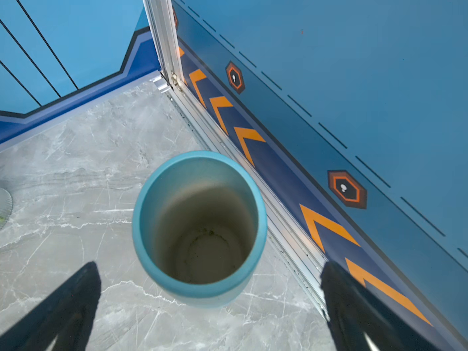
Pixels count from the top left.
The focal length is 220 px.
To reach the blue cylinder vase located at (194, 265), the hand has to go left.
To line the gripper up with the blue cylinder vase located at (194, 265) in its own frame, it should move 0.7 inches to the left and 7.2 inches down.
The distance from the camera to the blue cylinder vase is 11.8 inches.
